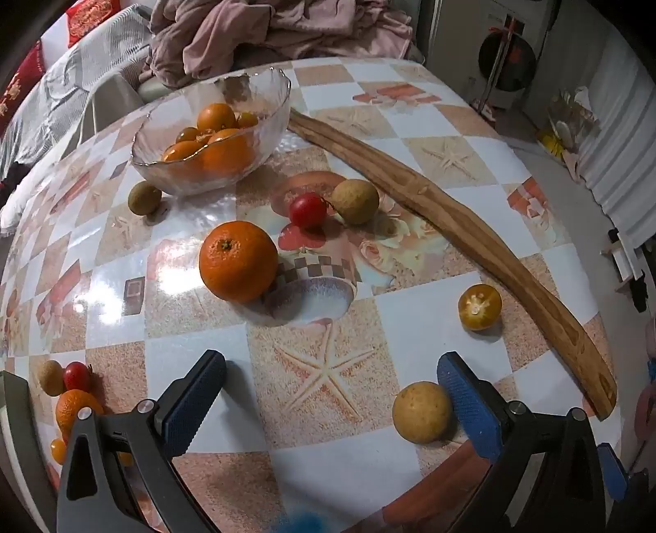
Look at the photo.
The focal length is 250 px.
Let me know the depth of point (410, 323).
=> 12.0 centimeters
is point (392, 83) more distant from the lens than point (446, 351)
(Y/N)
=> Y
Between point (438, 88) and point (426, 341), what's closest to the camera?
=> point (426, 341)
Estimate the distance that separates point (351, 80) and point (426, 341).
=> 29.0 centimeters
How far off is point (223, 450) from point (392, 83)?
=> 36.6 centimeters
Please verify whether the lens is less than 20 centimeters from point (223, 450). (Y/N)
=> Y
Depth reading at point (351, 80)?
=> 23.0 centimeters
